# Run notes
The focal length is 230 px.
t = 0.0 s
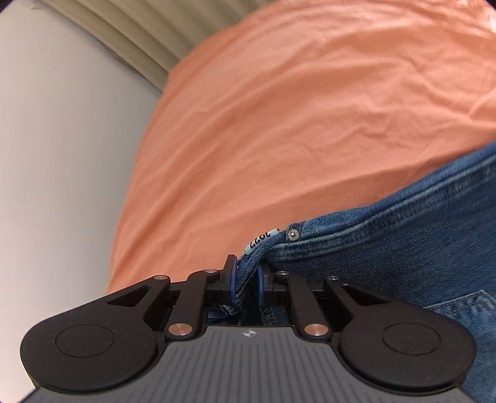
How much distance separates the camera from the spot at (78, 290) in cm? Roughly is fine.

62

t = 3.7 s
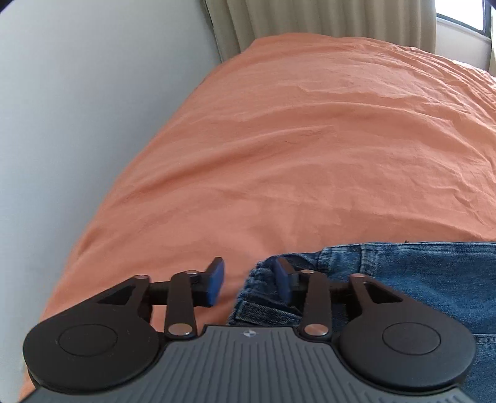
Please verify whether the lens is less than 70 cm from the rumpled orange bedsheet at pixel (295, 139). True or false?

True.

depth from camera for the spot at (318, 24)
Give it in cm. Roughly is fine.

99

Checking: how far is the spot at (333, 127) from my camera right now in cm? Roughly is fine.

28

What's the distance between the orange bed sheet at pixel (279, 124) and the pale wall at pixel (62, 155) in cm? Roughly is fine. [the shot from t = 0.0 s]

95

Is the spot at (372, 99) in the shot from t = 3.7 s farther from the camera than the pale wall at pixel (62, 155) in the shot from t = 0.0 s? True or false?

False.

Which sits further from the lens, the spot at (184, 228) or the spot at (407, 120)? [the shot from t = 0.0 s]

spot at (184, 228)

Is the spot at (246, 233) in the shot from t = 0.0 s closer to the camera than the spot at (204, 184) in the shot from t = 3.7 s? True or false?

True.

